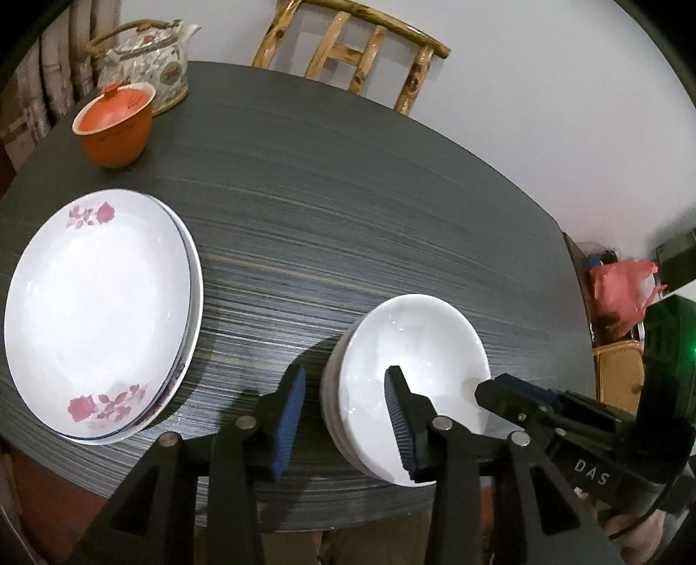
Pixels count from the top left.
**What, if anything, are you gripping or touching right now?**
Nothing that I can clearly see

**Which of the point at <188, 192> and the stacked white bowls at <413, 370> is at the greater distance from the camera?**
the point at <188, 192>

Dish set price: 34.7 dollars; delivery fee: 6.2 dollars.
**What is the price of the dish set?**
34.7 dollars

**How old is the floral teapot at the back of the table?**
I can't tell the teapot's age from this photo.

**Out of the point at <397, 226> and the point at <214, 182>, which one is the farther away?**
the point at <397, 226>

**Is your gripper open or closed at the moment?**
My gripper is open.

